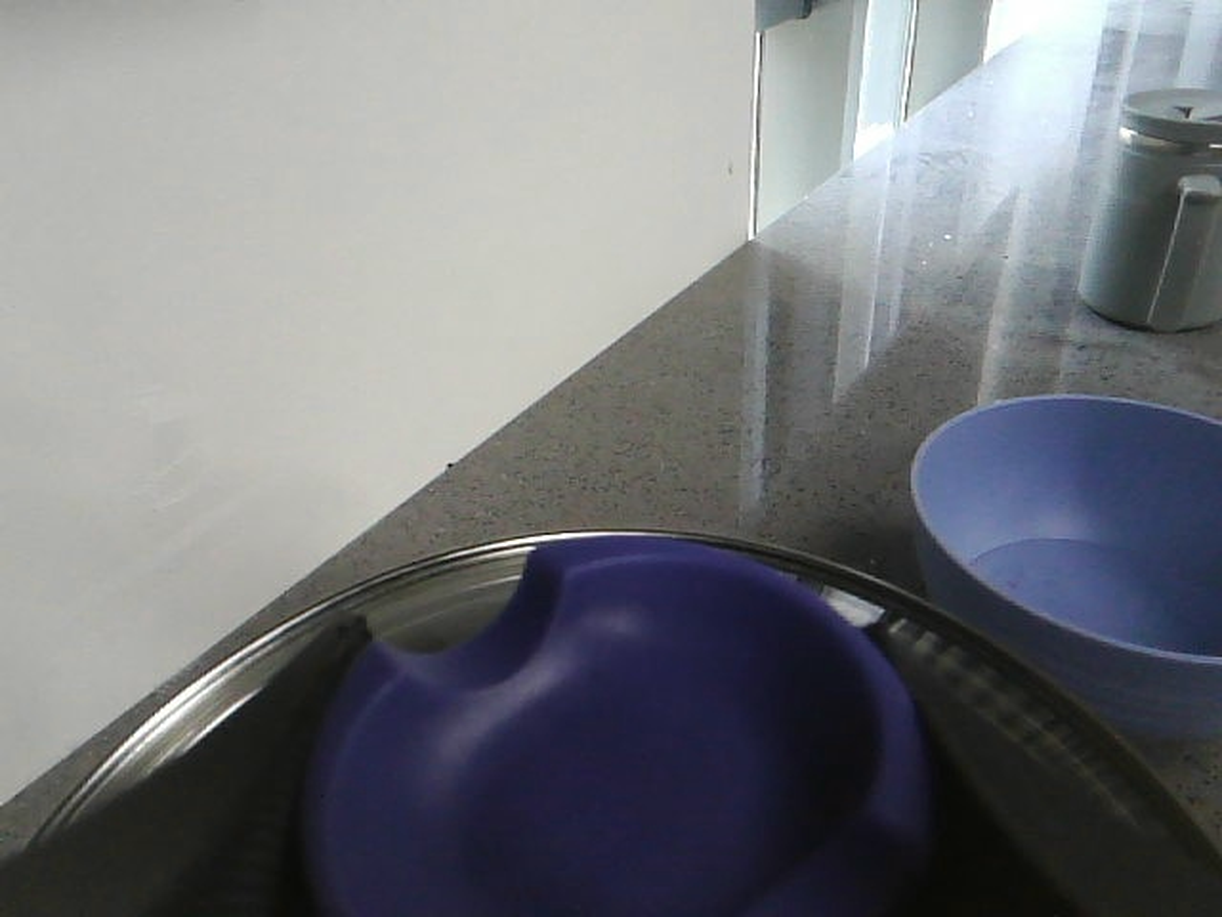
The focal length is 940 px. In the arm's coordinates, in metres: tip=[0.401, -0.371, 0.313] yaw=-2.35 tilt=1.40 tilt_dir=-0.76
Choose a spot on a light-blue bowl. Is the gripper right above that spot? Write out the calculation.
Light-blue bowl: pixel (1072, 507)
Spot straight below the gripper: (609, 687)
Error right in the image ≈ 0.187 m
Error up in the image ≈ 0.245 m
Image right, in the arm's axes = (cos(yaw), sin(yaw)) = (cos(-2.35), sin(-2.35)) = (-0.703, -0.711)
Image up, in the arm's axes = (-sin(yaw), cos(yaw)) = (0.711, -0.703)
Move = error right × image right + error up × image up = 0.187 × (-0.703, -0.711) + 0.245 × (0.711, -0.703) = (0.043, -0.305) m
Goal = tip + move = (0.401, -0.371) + (0.043, -0.305) = (0.444, -0.676) m
Length of the move = √(0.043² + (-0.305)²) = 0.308 m
Lined up (within 0.02 m)? 0.308 ≥ 0.02, so no
